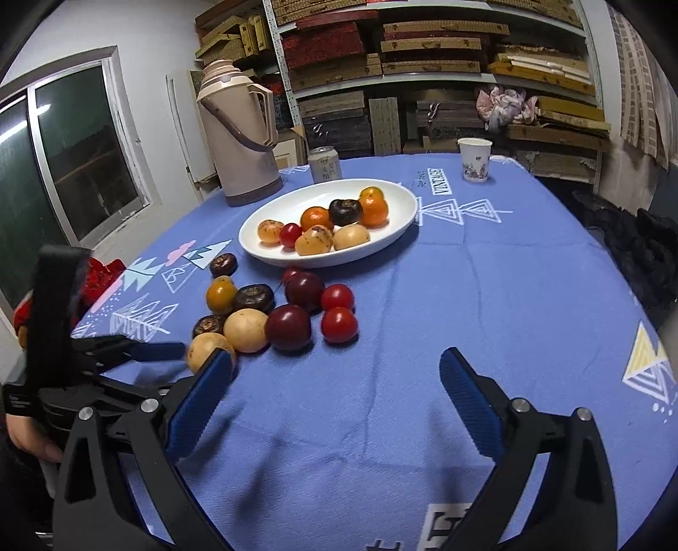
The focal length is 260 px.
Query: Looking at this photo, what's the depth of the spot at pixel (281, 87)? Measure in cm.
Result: approximately 136.0cm
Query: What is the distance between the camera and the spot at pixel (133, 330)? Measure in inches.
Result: approximately 11.2in
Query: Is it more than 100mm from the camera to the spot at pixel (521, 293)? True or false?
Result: true
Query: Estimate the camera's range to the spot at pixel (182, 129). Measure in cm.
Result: approximately 125.3cm
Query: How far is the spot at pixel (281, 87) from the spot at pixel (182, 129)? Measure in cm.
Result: approximately 69.7cm
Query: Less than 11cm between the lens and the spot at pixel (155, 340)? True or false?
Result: false
